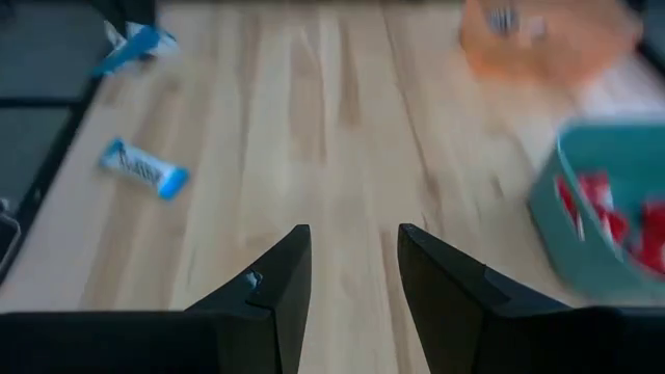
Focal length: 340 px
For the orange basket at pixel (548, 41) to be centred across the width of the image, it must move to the left.
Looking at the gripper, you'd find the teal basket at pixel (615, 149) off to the right in this shot.
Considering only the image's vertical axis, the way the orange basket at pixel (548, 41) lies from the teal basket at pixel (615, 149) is up.
